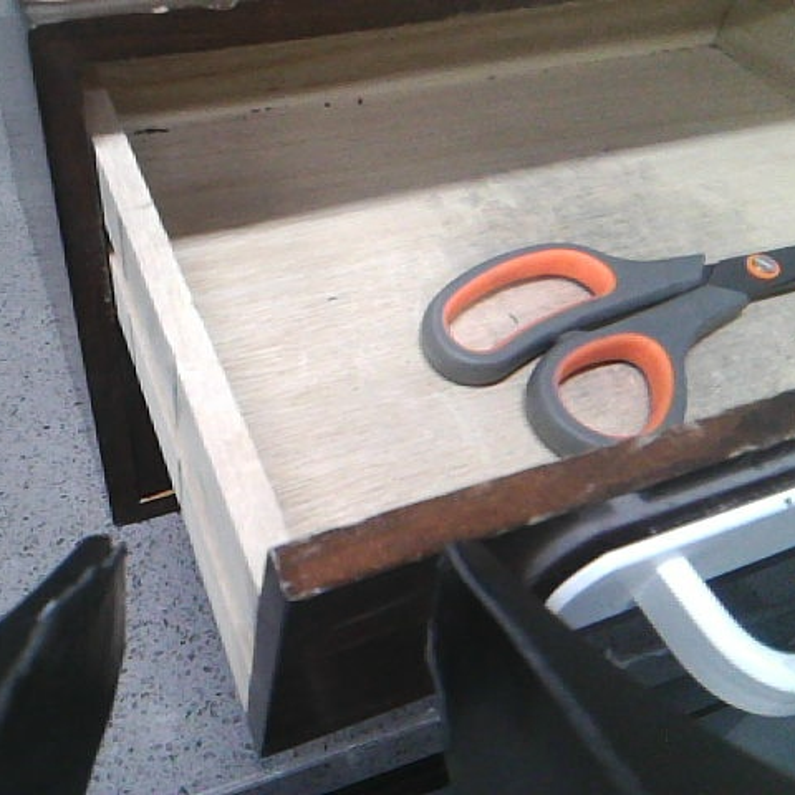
To get the scissors at 646,313 out of the picture by the shortest sideways route, do I slide it right or left? Format: JSON

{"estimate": "right"}

Suppose the scissors at 646,313 gets bumped leftward in the photo. Does that move it toward the centre? Format: JSON

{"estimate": "yes"}

